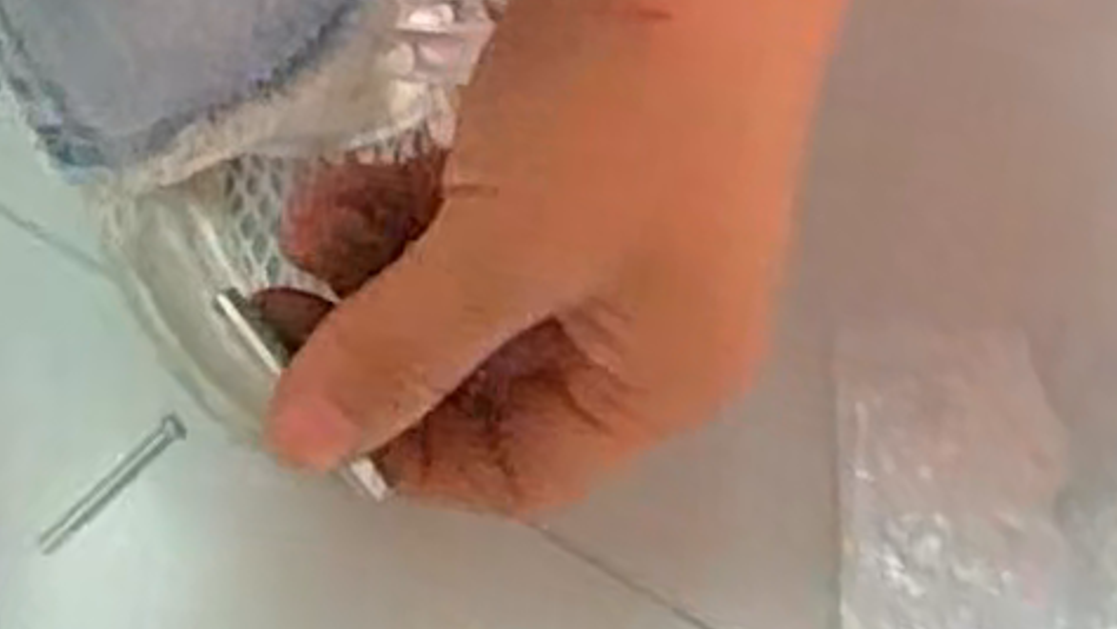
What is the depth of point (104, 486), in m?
0.372
